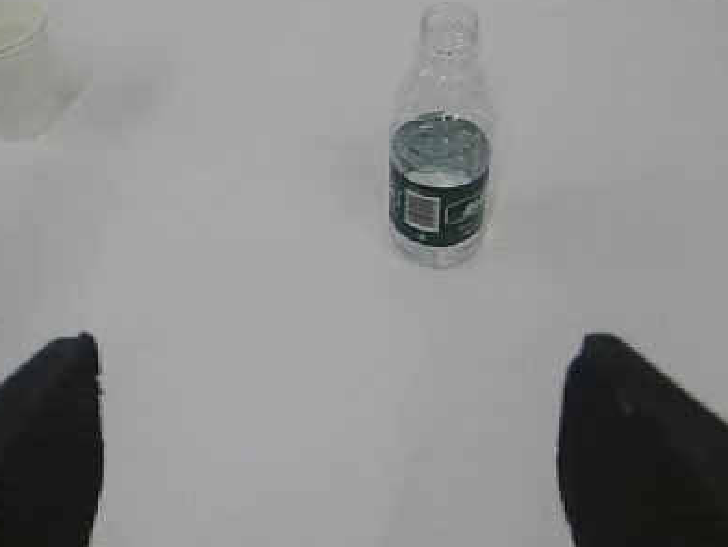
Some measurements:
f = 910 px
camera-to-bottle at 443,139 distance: 49.3 cm
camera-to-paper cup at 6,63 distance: 59.4 cm
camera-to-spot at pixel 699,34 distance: 70.9 cm
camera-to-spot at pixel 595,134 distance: 64.5 cm
